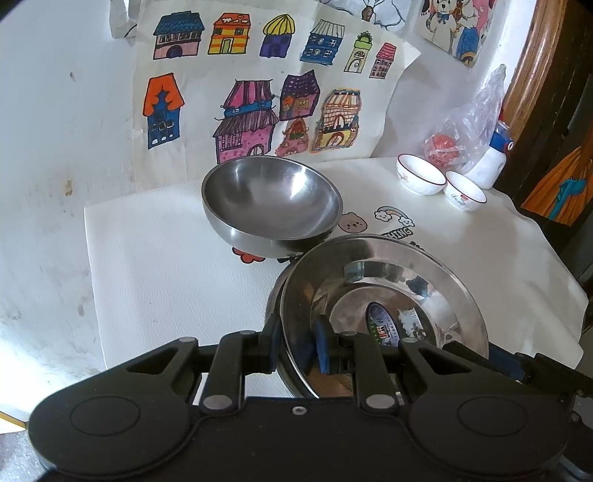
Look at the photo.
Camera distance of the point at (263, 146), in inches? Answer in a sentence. Seen from the camera, the point at (263, 146) lies at a depth of 13.2 in.
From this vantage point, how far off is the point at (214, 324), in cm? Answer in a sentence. From the lens, the point at (214, 324) is about 19.7 cm away.
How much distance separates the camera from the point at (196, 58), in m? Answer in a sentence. The point at (196, 58) has a depth from the camera of 0.205 m.
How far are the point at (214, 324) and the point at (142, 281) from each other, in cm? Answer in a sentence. The 3D distance between the point at (214, 324) and the point at (142, 281) comes to 7.5 cm.
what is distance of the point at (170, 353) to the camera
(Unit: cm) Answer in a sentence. The range from the camera to the point at (170, 353) is 8.1 cm.
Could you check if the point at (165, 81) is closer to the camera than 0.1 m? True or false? False
